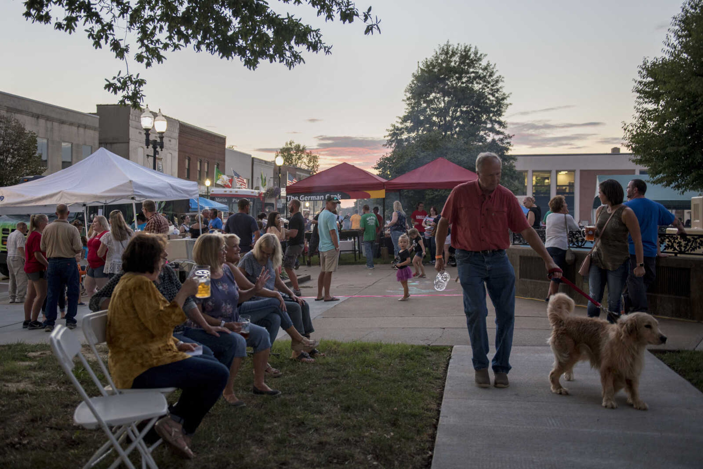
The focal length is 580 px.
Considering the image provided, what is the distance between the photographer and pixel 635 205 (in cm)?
678

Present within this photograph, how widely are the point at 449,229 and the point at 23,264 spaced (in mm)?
10774

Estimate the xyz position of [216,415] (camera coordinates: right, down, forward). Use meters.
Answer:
(-1.03, 1.39, 4.42)

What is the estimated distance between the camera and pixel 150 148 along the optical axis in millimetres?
41938

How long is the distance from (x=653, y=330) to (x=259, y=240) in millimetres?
3734

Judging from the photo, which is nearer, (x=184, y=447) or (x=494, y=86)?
(x=184, y=447)

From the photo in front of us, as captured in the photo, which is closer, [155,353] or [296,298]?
[155,353]

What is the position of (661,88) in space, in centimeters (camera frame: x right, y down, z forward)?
(1085, -510, 2016)

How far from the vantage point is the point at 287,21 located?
723 centimetres

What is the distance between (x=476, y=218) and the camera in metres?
4.98

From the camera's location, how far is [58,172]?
1226 cm

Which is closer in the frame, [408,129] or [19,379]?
[19,379]

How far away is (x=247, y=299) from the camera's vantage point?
17.7ft

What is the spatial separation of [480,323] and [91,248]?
7.40m

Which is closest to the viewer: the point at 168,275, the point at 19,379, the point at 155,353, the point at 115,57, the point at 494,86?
the point at 155,353

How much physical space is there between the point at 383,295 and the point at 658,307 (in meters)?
4.92

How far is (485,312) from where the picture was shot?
16.2 ft

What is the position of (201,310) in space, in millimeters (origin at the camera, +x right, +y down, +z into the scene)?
(-1243, 630, 4789)

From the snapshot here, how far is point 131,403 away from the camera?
3244 millimetres

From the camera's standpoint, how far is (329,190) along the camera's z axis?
1920cm

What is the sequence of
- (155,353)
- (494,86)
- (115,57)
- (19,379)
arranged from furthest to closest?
(494,86) → (115,57) → (19,379) → (155,353)

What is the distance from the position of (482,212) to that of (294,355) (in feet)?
8.19

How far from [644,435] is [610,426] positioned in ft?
0.76
